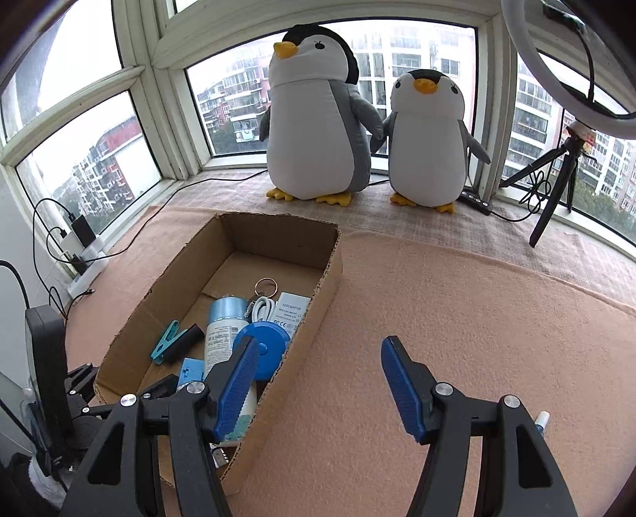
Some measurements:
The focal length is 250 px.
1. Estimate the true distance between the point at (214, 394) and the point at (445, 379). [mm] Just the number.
192
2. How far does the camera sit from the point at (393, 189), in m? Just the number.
0.369
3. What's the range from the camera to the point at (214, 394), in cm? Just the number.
7.2
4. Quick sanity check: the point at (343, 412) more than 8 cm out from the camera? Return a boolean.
true
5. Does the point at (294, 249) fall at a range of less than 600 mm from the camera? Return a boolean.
true
